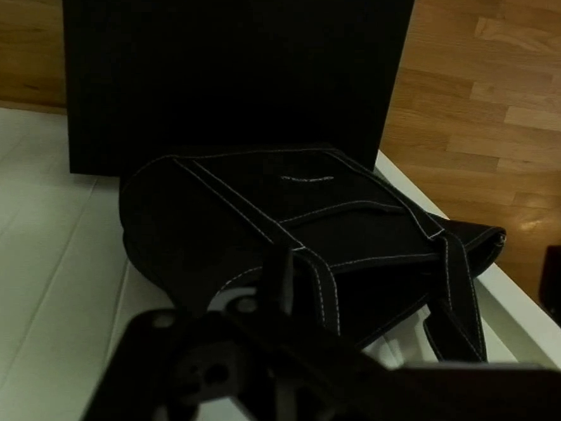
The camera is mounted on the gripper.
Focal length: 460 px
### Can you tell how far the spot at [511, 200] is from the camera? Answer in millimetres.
about 1571 mm

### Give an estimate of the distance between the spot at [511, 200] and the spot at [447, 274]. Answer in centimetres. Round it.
about 124 cm

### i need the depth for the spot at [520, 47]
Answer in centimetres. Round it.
about 131 cm

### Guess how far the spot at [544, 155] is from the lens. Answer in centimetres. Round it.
about 151 cm

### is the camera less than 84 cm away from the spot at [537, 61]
nope

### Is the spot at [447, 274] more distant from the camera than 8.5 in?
yep

